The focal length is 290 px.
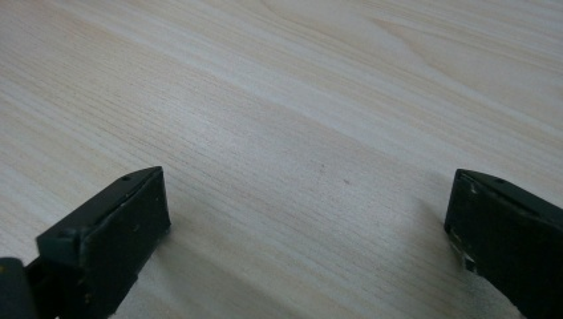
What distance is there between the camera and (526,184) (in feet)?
0.361

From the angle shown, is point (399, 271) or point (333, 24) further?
point (333, 24)

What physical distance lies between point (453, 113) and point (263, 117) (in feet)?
0.268

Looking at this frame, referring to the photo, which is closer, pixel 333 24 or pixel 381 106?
pixel 381 106

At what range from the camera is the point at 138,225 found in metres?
0.072

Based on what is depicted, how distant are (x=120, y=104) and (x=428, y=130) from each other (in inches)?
5.27

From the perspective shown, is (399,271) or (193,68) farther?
(193,68)

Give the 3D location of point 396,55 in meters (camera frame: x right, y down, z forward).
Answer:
(0.055, -0.050, 0.138)

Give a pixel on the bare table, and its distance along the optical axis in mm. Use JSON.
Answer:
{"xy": [298, 120], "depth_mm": 123}

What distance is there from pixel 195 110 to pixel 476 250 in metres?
0.111

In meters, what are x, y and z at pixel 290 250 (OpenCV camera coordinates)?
(0.003, 0.032, 0.100)

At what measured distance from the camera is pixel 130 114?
0.410 feet

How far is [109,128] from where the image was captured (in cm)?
12.2

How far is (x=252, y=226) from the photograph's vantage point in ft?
0.341

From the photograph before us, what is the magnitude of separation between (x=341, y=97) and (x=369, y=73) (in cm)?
1.9

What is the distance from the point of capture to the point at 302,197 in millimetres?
108

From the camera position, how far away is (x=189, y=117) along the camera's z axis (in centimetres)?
12.4

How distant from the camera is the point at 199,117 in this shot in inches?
4.89
